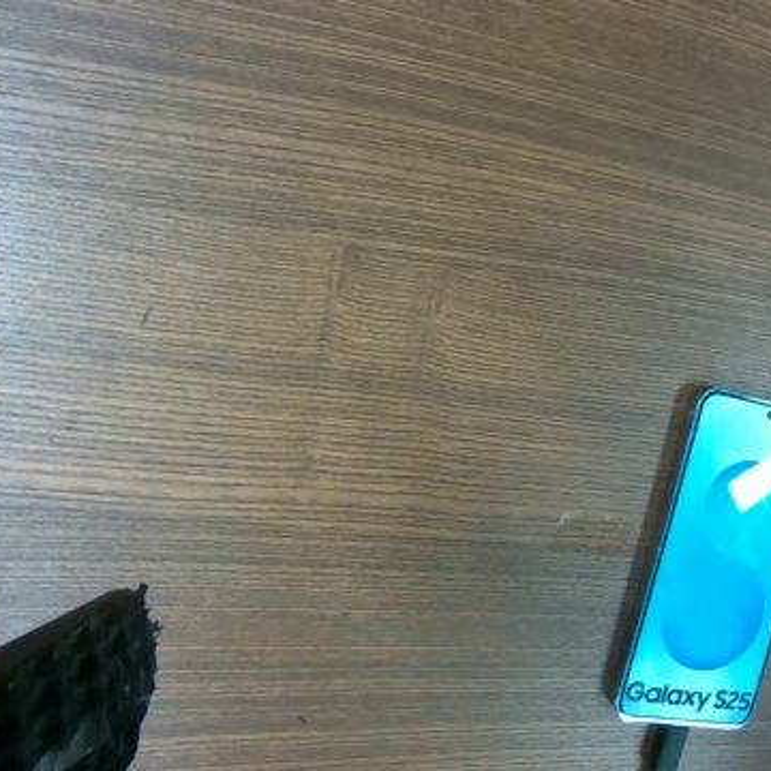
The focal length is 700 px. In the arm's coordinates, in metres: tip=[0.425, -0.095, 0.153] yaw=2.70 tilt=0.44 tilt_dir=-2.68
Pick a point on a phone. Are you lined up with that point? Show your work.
Phone: pixel (757, 448)
Spot straight below the gripper: (358, 429)
Error right in the image ≈ 0.167 m
Error up in the image ≈ -0.013 m
Image right, in the arm's axes = (cos(yaw), sin(yaw)) = (cos(2.70), sin(2.70)) = (-0.904, 0.427)
Image up, in the arm's axes = (-sin(yaw), cos(yaw)) = (-0.427, -0.904)
Move = error right × image right + error up × image up = 0.167 × (-0.904, 0.427) + (-0.013) × (-0.427, -0.904) = (-0.145, 0.083) m
Target = tip + move = (0.425, -0.095) + (-0.145, 0.083) = (0.280, -0.012) m
Length of the move = √((-0.145)² + 0.083²) = 0.167 m
Lined up (within 0.02 m)? 0.167 ≥ 0.02, so no
